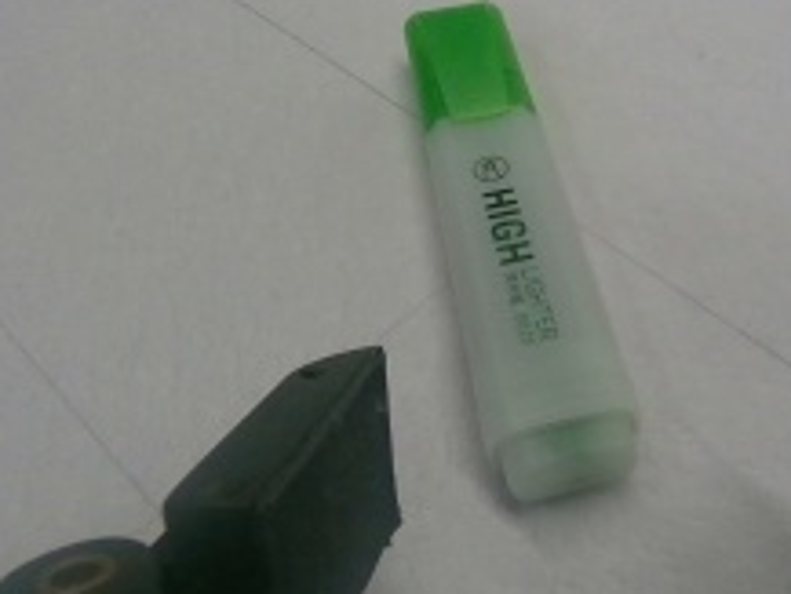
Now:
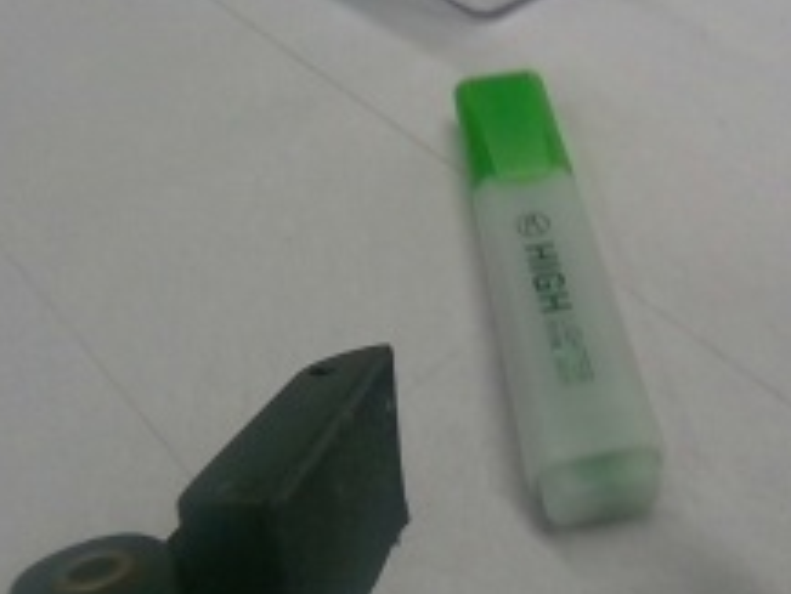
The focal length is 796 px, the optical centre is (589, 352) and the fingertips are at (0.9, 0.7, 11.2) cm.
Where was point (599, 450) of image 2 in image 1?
[567, 415]
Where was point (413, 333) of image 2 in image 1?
[364, 294]
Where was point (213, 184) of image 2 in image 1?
[141, 137]
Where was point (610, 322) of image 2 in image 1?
[578, 274]
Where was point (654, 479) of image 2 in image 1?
[629, 446]
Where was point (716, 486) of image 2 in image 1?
[699, 451]
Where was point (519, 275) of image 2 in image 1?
[476, 224]
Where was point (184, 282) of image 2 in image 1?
[109, 246]
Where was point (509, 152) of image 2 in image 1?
[464, 91]
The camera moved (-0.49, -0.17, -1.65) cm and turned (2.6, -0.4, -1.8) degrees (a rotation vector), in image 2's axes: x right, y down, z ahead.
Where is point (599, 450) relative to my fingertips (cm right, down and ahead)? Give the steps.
In image 1: (567, 415)
Lens distortion: small
With the camera's turn undone = (567, 415) rotated by (-2.6, 0.4, 1.8) degrees = (570, 451)
Shift in x = 570 - 599 = -29 px
Pixels from centre = 570 - 589 = -19 px
Depth = (focal length * move right - pixels from centre * move ahead) / shift = (796 * (-0.49) - (-19) * (-1.65)) / (-29) = (-390.04 - 31.35) / (-29) = -421.39 / (-29) = 14.5 cm
Right of the camera = (x - centre x) * depth / focal length = (599 - 589) * 14.5 / 796 = 0.2 cm
Down from the camera = (y - centre y) * depth / focal length = (450 - 352) * 14.5 / 796 = 1.8 cm
From the fingertips = (right, down, depth) - fingertips = (0.2, 1.8, 14.5) - (0.9, 0.7, 11.2) = (-0.7, 1.1, 3.3) cm
Would the fingertips close on that exact spot? no
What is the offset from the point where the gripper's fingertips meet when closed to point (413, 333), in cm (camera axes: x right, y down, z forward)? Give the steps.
In image 1: (364, 294)
Lens distortion: small
With the camera's turn undone = (364, 294) rotated by (-2.6, 0.4, 1.8) degrees = (372, 323)
Shift in x = 372 - 413 = -41 px
Pixels from centre = 372 - 589 = -217 px
Depth = (focal length * move right - pixels from centre * move ahead) / shift = (796 * (-0.49) - (-217) * (-1.65)) / (-41) = (-390.04 - 358.05) / (-41) = -748.09 / (-41) = 18.2 cm
Right of the camera = (x - centre x) * depth / focal length = (413 - 589) * 18.2 / 796 = -4.0 cm
Down from the camera = (y - centre y) * depth / focal length = (333 - 352) * 18.2 / 796 = -0.4 cm
From the fingertips = (right, down, depth) - fingertips = (-4.0, -0.4, 18.2) - (0.9, 0.7, 11.2) = (-4.9, -1.1, 7.0) cm
Would the fingertips close on that exact spot? no
